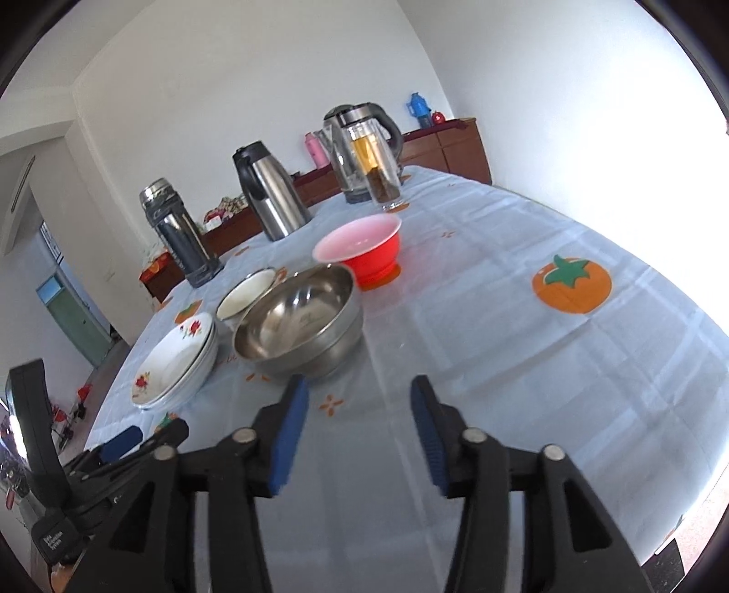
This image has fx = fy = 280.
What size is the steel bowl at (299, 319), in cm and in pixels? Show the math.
Actual size ≈ 11.5 cm
Opposite edges: (262, 372), (352, 272)
Apparent size = √((352 − 262)² + (372 − 272)²) = 135 px
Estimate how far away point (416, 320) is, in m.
0.255
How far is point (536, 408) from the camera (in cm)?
14.4
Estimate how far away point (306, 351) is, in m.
0.196
